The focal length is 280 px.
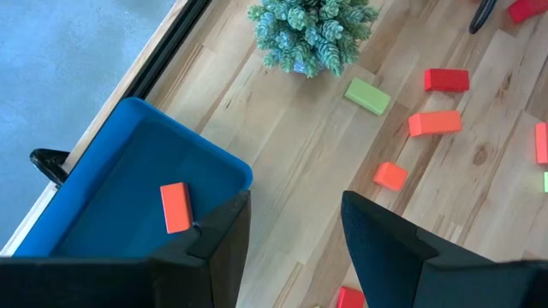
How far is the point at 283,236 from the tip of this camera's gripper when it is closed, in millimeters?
295

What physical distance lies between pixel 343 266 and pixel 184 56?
1.258 ft

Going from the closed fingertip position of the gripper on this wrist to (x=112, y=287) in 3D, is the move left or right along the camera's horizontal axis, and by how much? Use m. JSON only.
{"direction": "left", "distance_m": 0.031}

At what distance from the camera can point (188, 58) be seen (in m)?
0.412

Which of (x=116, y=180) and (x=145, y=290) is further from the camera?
(x=116, y=180)

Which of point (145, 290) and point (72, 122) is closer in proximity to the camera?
point (145, 290)

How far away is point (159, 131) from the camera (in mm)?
395

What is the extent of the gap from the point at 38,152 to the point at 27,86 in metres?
1.233

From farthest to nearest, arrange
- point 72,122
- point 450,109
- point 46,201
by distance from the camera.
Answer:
point 72,122, point 450,109, point 46,201

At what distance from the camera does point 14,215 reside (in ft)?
3.832

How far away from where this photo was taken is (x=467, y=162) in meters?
0.415

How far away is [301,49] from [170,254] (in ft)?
0.980

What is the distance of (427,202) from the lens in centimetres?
40.5

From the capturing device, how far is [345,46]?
320mm

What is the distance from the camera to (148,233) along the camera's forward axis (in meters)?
0.378

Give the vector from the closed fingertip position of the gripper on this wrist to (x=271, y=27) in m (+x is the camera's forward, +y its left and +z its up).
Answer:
(0.198, 0.016, 0.163)

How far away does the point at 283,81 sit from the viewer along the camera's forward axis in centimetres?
41.6

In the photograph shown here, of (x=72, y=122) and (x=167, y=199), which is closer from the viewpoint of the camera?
(x=167, y=199)

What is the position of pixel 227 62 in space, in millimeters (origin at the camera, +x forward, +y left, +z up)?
(414, 73, 142)

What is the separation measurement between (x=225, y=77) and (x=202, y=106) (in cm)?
5.5

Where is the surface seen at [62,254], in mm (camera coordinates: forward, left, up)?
(368, 286, -131)

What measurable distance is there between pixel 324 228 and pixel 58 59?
4.828 feet

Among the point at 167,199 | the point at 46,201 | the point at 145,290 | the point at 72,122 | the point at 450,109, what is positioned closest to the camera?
the point at 145,290

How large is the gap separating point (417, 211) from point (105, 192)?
444 mm

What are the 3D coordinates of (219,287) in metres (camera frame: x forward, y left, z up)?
(0.067, 0.014, -0.032)

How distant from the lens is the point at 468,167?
41.5 cm

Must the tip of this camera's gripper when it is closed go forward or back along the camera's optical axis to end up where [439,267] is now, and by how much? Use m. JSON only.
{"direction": "back", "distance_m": 0.055}
